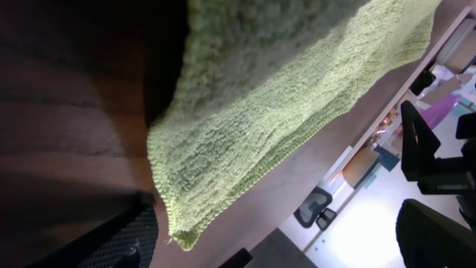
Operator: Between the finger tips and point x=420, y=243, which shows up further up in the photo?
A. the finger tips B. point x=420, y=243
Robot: A.
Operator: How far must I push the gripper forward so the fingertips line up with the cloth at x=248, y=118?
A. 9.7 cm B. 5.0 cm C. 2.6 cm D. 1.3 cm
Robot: C.
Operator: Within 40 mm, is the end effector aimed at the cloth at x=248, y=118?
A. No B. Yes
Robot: B.
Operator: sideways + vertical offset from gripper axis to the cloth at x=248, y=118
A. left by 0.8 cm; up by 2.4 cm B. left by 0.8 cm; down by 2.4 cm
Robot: A.
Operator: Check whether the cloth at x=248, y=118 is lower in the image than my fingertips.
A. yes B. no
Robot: B.
